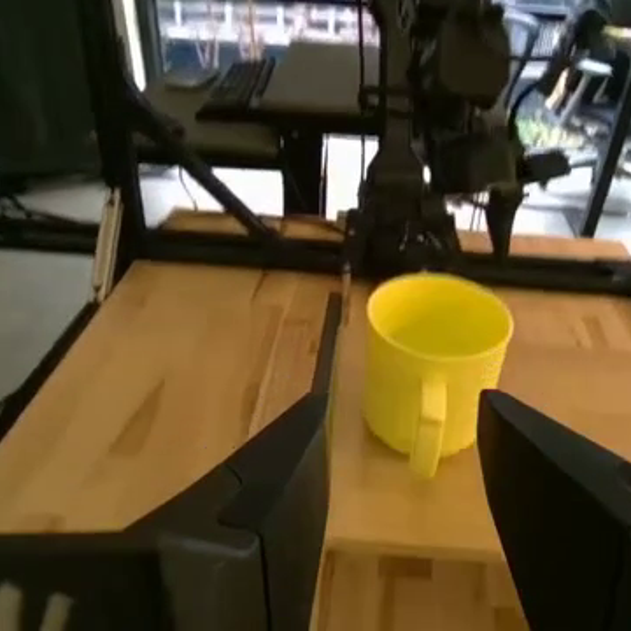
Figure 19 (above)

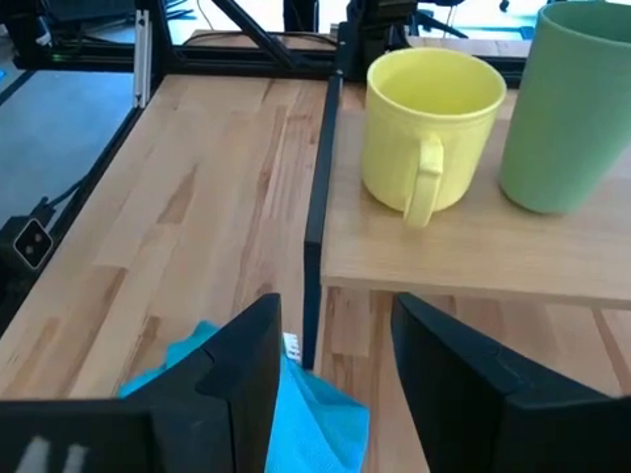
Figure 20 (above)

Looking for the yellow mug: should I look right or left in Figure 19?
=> Right
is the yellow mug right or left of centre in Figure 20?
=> Right
